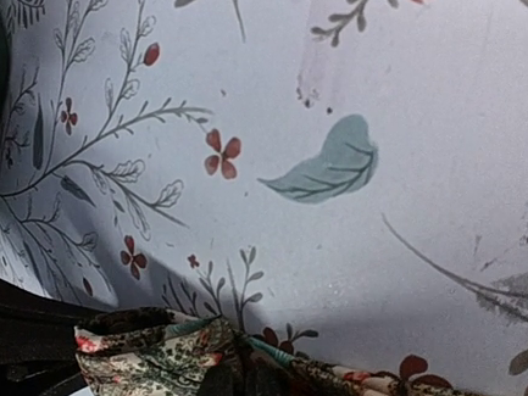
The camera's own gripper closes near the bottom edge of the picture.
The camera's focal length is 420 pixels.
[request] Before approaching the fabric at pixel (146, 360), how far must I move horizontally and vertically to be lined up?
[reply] 2.3 cm left / 0.3 cm up
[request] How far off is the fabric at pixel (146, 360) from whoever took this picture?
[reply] 9.5 cm
